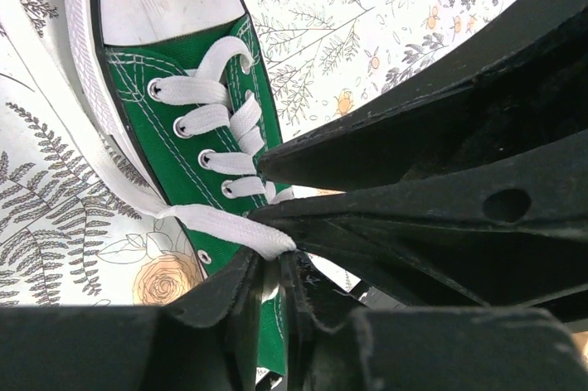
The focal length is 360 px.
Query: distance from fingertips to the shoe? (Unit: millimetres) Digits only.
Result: 84
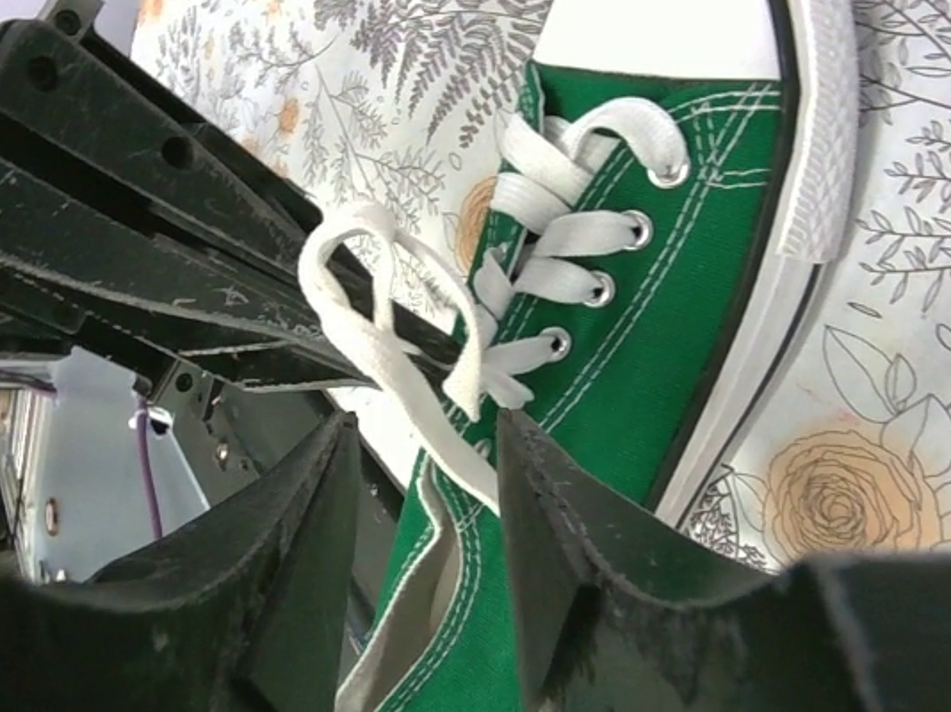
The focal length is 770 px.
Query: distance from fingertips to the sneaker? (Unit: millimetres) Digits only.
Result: 80
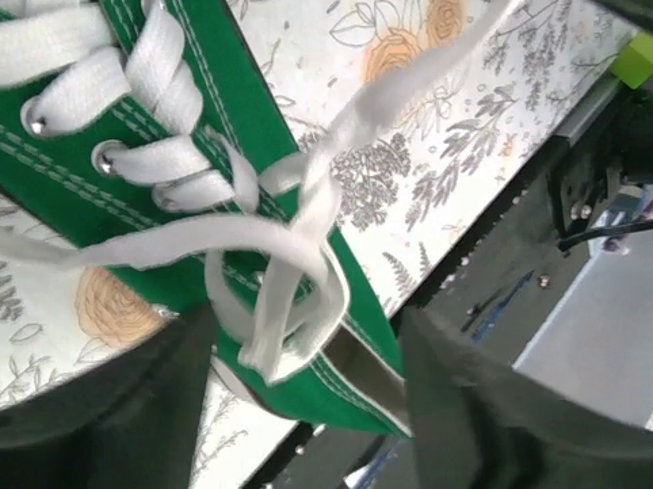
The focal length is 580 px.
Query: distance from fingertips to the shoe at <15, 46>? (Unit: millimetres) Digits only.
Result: 89
